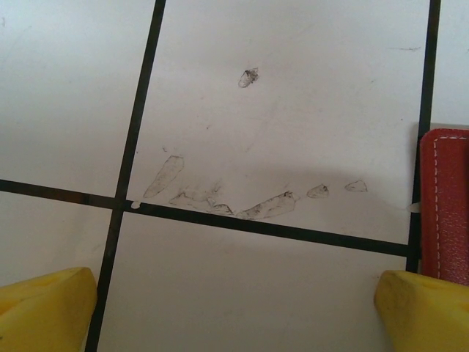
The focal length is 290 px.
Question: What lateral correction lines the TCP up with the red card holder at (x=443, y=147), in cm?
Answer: right: 6.6 centimeters

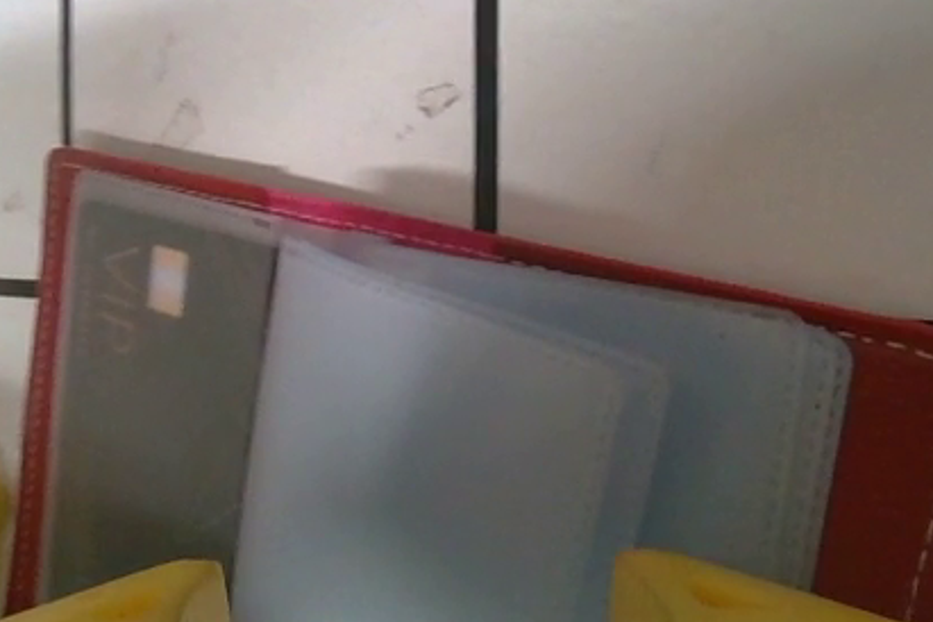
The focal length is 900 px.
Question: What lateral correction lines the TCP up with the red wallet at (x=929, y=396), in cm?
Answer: right: 5.1 centimeters

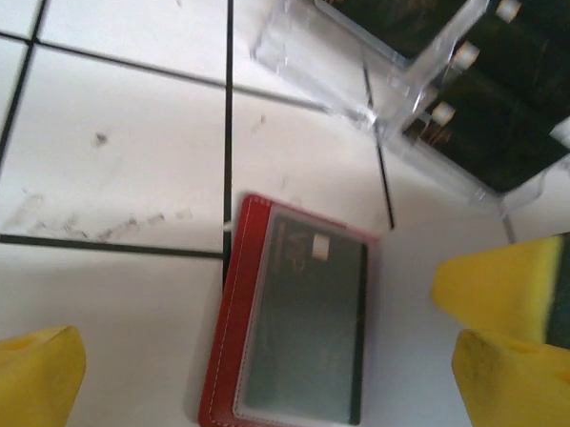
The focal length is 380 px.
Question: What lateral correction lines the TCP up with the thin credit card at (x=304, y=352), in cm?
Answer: right: 1.6 centimeters

